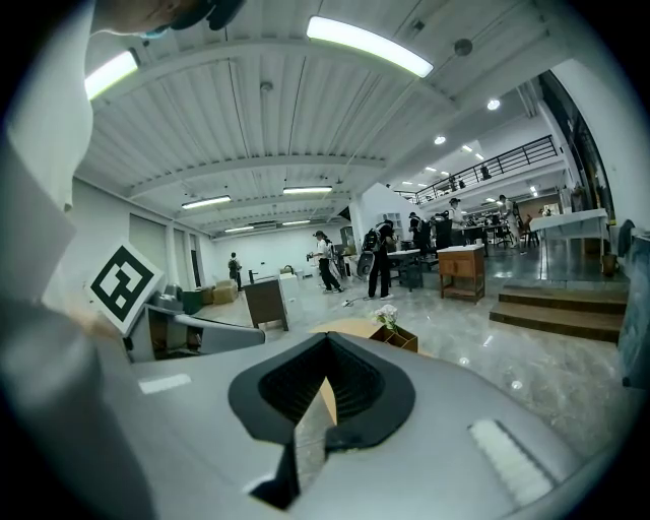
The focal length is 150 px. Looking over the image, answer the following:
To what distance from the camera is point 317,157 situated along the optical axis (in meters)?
2.50

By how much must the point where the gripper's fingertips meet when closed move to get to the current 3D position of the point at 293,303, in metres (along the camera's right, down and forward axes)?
(-0.737, 0.951, 3.162)

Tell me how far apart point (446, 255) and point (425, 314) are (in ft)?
2.84

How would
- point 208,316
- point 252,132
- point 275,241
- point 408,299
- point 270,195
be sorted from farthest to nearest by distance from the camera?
point 275,241 > point 270,195 > point 208,316 > point 408,299 > point 252,132

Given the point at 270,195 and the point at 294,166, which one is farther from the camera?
the point at 270,195

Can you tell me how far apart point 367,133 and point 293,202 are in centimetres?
291.6

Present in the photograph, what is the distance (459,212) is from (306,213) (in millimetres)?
4378

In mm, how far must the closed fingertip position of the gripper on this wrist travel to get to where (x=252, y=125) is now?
2506

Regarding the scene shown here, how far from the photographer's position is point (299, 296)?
3552 millimetres

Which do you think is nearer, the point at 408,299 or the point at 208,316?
the point at 408,299

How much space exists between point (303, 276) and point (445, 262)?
406.4 cm

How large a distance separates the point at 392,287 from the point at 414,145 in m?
2.78

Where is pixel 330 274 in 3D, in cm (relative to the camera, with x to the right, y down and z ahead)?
(9.4, 41.8, 373.9)

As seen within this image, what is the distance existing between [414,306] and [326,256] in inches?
87.98

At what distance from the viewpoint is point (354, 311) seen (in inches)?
92.05

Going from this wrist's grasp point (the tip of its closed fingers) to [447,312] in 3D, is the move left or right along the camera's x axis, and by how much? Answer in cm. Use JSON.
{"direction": "right", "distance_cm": 151.7}

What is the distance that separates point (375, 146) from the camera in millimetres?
2410

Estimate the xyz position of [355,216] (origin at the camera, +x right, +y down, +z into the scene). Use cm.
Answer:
(89.4, -125.3, 456.5)

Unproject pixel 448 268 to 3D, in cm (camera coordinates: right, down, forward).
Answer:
(169.8, 15.3, 181.6)

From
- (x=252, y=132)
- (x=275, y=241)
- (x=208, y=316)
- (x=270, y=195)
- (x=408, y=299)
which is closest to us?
(x=252, y=132)

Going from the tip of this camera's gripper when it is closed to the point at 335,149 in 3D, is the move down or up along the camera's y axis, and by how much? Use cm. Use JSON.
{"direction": "up", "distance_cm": 199.5}

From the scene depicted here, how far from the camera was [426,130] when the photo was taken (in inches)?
68.10

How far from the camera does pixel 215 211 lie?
3690mm

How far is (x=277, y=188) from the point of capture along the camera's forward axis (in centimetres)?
359.6

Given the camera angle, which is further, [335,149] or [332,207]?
[332,207]

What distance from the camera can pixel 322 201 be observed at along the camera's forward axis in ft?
15.29

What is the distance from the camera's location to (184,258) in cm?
397.8
